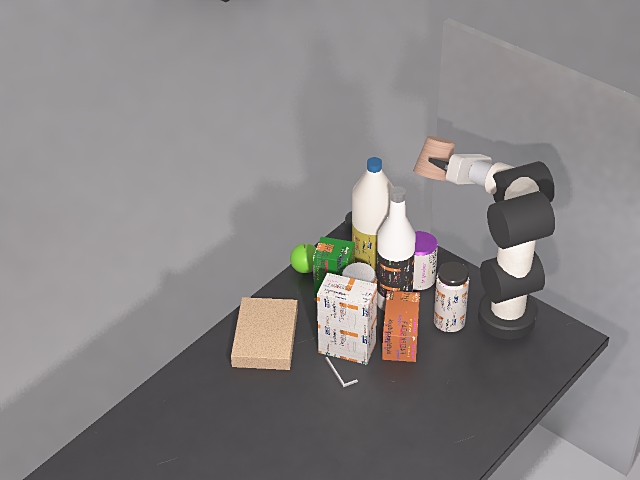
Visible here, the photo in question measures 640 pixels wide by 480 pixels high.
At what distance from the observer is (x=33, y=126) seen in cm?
423.1

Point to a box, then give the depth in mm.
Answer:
[264, 333], 2361 mm

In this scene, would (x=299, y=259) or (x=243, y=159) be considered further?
(x=243, y=159)

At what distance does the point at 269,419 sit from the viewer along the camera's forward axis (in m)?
2.242

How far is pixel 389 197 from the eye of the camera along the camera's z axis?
2347 mm

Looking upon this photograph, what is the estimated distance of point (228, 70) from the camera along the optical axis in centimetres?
447.2

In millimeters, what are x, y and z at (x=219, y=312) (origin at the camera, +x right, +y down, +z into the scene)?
(-303, 218, 3529)

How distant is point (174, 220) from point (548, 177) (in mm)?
1746

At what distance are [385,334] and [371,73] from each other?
2292mm

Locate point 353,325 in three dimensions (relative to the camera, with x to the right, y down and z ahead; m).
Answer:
(0.065, 0.166, 2.275)

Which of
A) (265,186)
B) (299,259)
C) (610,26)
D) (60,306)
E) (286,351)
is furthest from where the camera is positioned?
(610,26)

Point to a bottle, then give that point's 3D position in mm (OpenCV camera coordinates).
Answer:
(395, 250), at (150, 21, 2321)

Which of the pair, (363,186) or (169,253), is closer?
(363,186)

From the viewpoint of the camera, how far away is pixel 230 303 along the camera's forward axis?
3556mm

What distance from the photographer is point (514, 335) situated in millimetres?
2371

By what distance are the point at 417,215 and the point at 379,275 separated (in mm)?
1465

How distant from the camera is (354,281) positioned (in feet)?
7.454

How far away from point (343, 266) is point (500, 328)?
0.340 metres

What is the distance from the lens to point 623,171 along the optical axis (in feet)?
8.256
